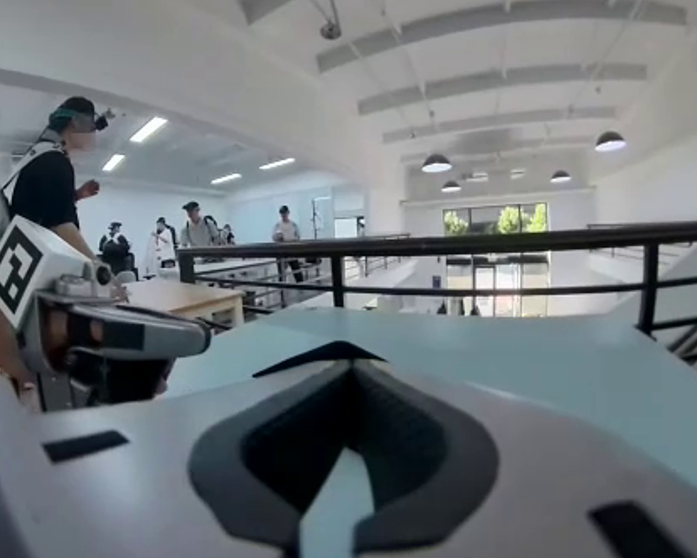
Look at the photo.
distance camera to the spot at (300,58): 288.9 cm
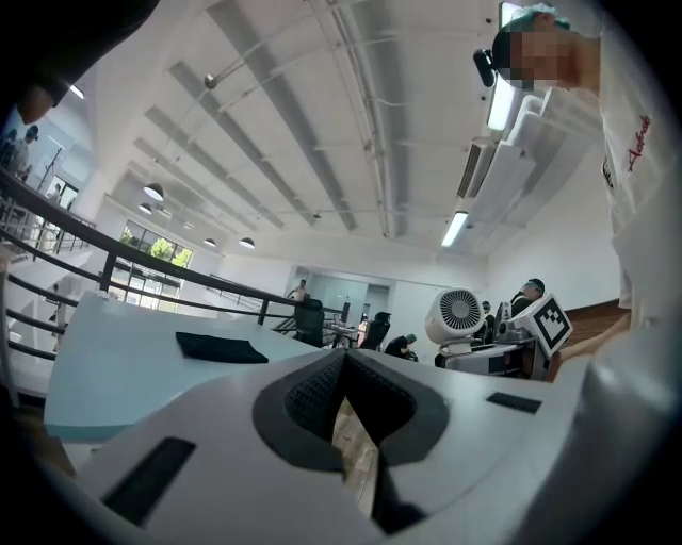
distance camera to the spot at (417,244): 462.1 cm
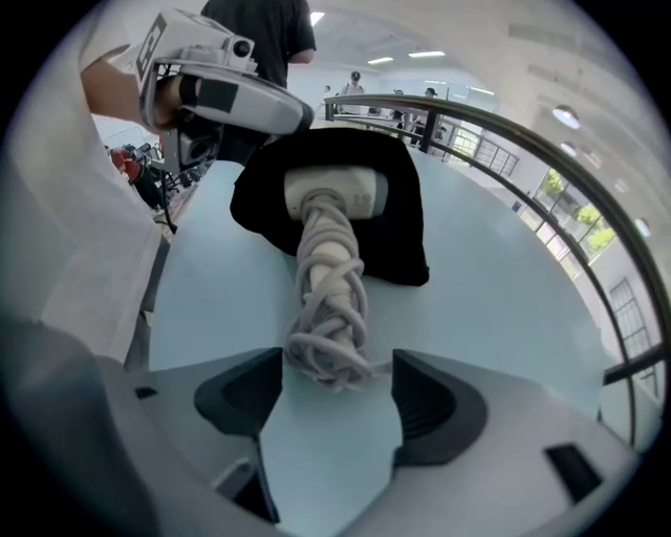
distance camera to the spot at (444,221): 25.3 cm
